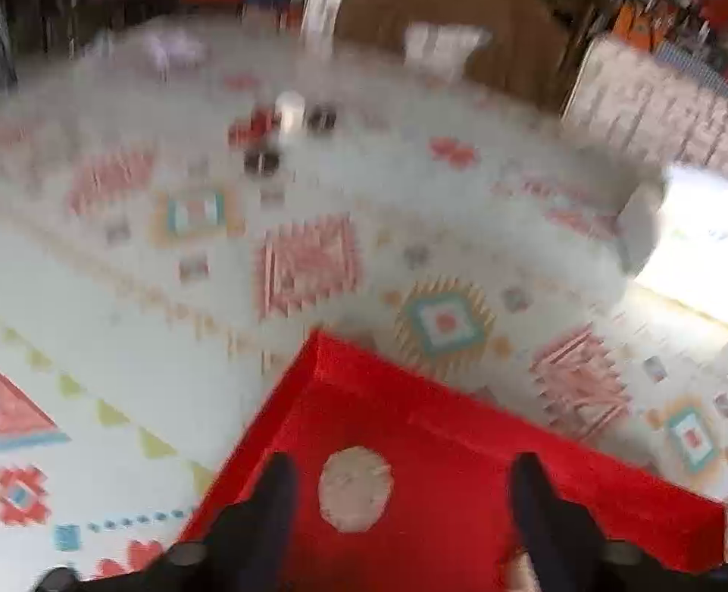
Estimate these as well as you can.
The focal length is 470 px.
How far is the white box at (703, 243) from where the picture was taken in cm? No need to be exact.
30
How far is the red tray at (595, 473) from where the picture was taken in cm? No need to be exact.
19
How far is the round pale chunk at (355, 487) from where the picture was taken in cm? No need to be exact.
16
How far is the surface at (235, 304) from where the picture was taken in cm? No need to be exact.
26
